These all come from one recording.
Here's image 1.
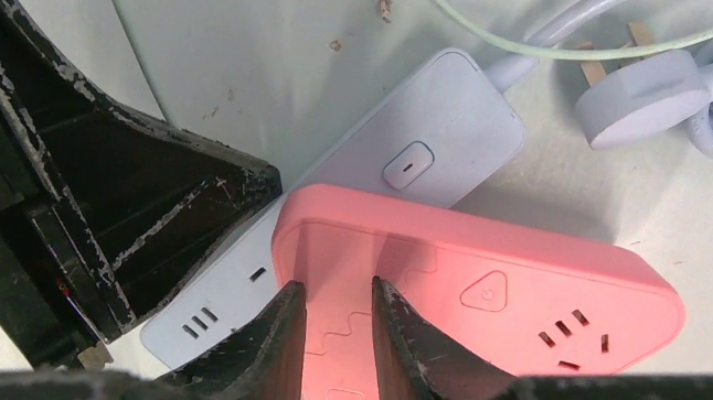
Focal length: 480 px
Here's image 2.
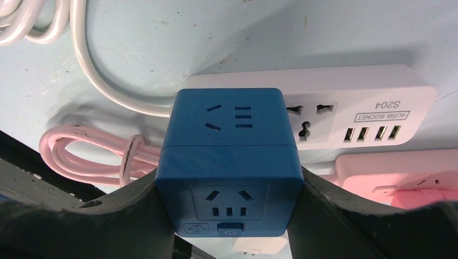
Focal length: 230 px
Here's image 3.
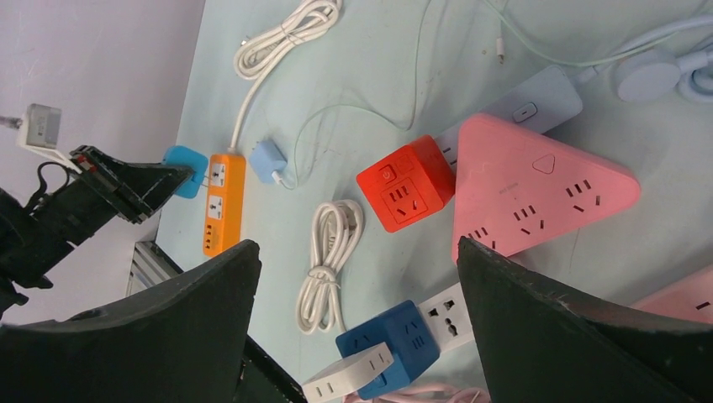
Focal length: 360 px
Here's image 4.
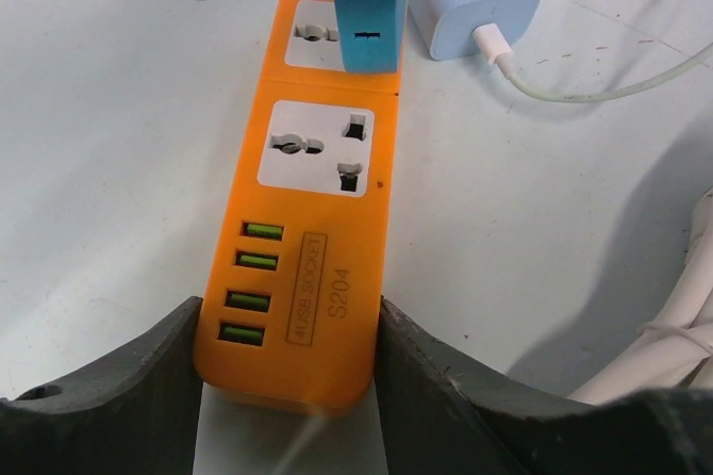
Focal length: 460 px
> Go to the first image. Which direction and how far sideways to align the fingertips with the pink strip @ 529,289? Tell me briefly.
Roughly 6.1 cm to the right for the pink strip @ 529,289.
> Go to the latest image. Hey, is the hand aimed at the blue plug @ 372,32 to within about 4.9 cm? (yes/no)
No.
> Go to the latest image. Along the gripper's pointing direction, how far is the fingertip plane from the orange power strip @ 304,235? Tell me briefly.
Roughly 0.7 cm ahead of the tips.
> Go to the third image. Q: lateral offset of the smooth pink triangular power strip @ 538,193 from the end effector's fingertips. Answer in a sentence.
I'd say 13.8 cm to the right.
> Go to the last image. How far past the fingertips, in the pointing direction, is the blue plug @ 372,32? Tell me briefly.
Something like 5.5 cm.
